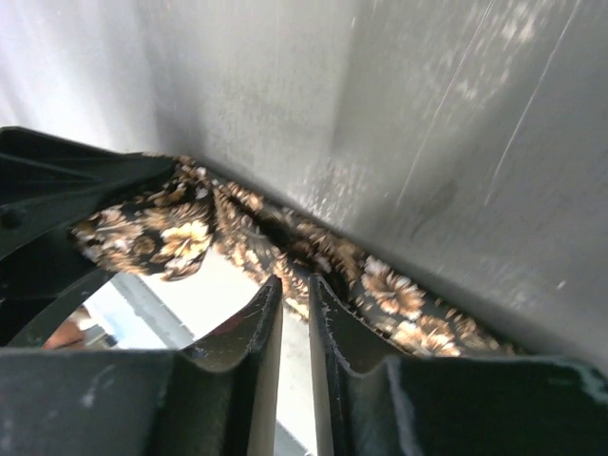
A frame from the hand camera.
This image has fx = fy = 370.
Question: How far away from the viewer does the spot at pixel (196, 285) sit? Round it.
Answer: 30 cm.

Question: How far away from the viewer does the spot at pixel (78, 113) sit? Round it.
Answer: 28 cm.

Question: How far away from the viewer does the spot at pixel (601, 107) sit? Round it.
Answer: 7 cm.

